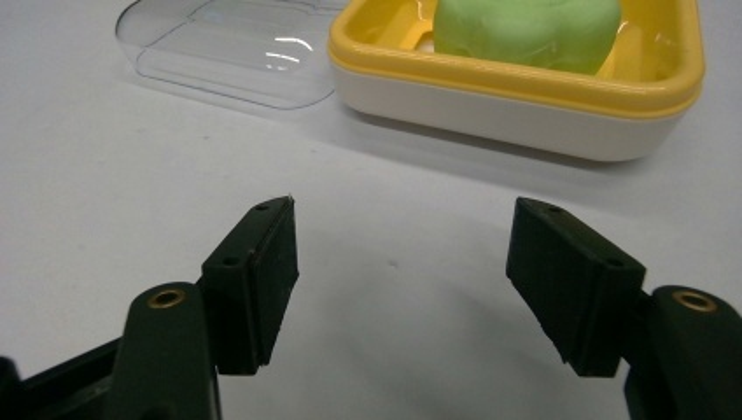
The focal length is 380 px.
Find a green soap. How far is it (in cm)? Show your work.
Pixel: (550, 34)
Edges: (434, 36), (615, 36)
Apparent size = 615 - 434 = 181 px
Actual size: about 6.2 cm
Distance = focal length * actual size / apparent size = 380 * 6.2 / 181 = 13.0 cm
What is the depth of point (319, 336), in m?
0.114
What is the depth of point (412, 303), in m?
0.117
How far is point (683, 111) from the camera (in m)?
0.116
